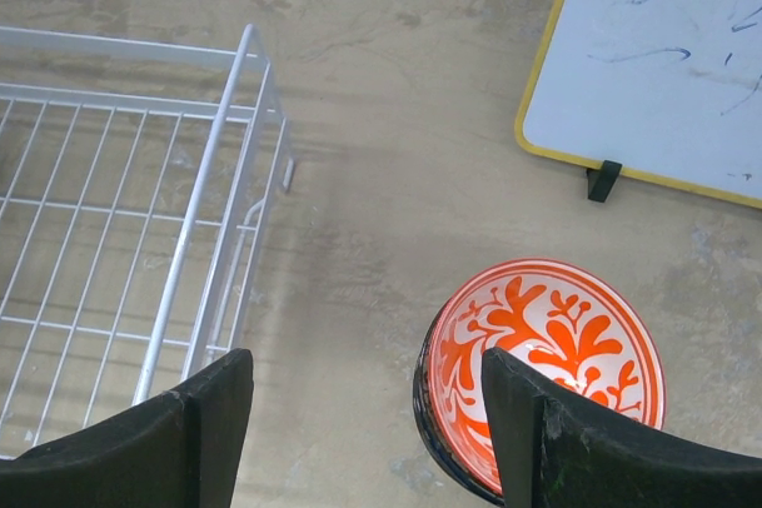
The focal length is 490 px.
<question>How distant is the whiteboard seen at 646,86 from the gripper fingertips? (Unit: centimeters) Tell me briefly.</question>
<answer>Straight-line range from the fingertips to the whiteboard: 30.7 centimetres.</answer>
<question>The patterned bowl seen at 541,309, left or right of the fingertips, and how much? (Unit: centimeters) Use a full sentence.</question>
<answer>Relative to the jaws, the side-to-side position of the patterned bowl seen at 541,309 is 9.3 centimetres to the right.</answer>
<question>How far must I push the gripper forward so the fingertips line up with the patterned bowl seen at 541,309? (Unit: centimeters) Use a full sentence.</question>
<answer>The along-axis distance from the fingertips to the patterned bowl seen at 541,309 works out to 8.1 centimetres.</answer>
